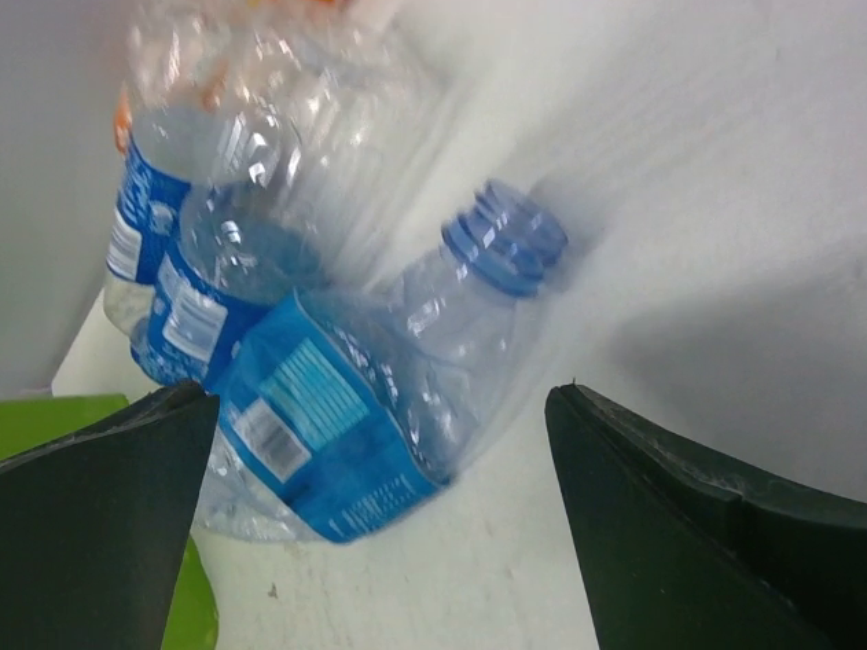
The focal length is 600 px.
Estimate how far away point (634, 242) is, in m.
0.158
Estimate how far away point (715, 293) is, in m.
0.143
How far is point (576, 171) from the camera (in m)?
0.170
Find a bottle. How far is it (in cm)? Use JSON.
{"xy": [364, 381], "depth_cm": 21.4}
